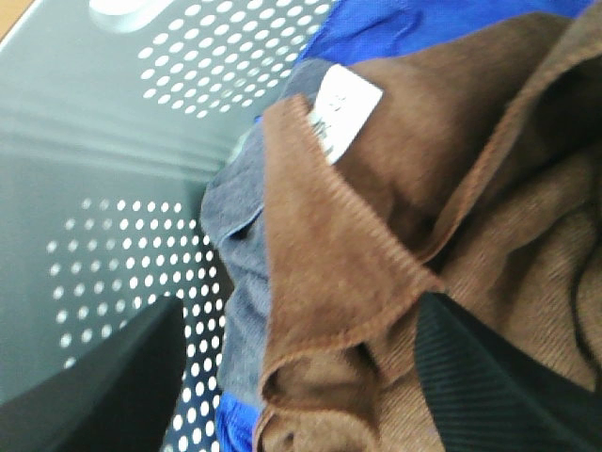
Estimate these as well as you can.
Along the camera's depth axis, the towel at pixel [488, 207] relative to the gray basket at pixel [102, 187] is closer.
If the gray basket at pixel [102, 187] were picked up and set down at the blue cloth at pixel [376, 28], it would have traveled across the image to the right.
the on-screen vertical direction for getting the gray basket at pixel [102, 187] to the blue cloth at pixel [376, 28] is up
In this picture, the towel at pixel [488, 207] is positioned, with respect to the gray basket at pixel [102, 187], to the right.
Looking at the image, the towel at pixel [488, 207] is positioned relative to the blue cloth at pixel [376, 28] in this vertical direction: down.
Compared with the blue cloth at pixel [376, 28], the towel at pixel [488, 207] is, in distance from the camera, closer.
